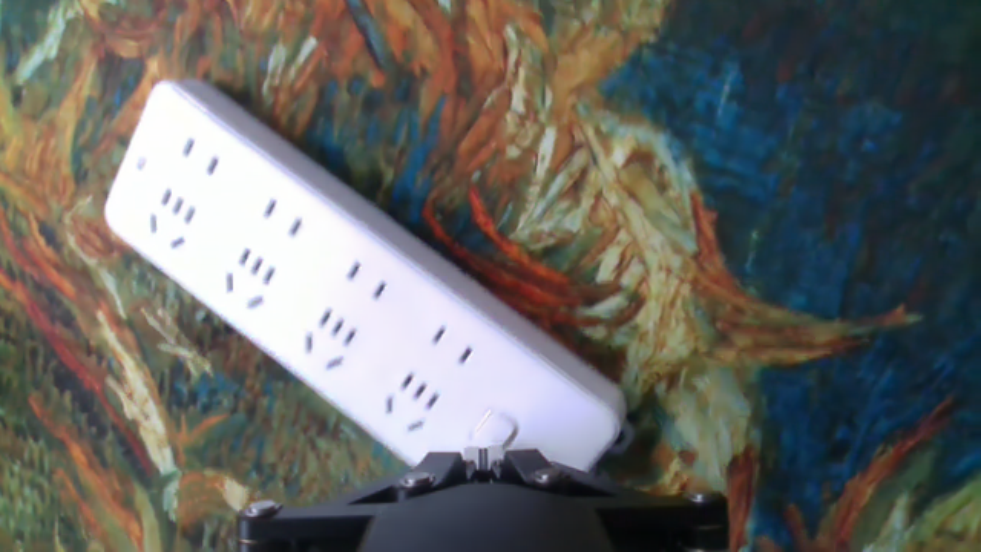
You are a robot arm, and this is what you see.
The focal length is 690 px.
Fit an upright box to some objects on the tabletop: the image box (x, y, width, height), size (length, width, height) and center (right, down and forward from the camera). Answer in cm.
1. white power strip: [106, 81, 518, 388], [22.0, 7.5, 2.9], [-5.3, 1.0, 28.7] cm

